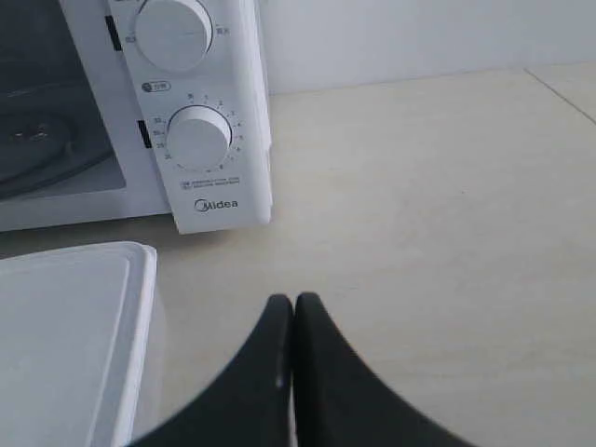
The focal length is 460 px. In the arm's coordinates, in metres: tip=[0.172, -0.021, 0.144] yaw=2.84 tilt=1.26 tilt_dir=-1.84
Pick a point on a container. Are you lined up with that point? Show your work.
Container: pixel (64, 344)
Spot straight below the gripper: below the picture
Offset right in the picture ~ -0.141 m
Offset up in the picture ~ 0.083 m
Picture right, in the arm's axes = (cos(yaw), sin(yaw)) = (cos(2.84), sin(2.84)) = (-0.955, 0.297)
Picture up, in the arm's axes = (-sin(yaw), cos(yaw)) = (-0.297, -0.955)
Move = offset right * picture right + offset up * picture up = -0.141 * (-0.955, 0.297) + 0.083 * (-0.297, -0.955) = (0.110, -0.121) m
New position = tip + move = (0.172, -0.021) + (0.110, -0.121) = (0.282, -0.142) m
Length of the move = sqrt(0.110**2 + (-0.121)**2) = 0.164 m
Lined up (within 0.02 m)? 0.164 >= 0.02, so no
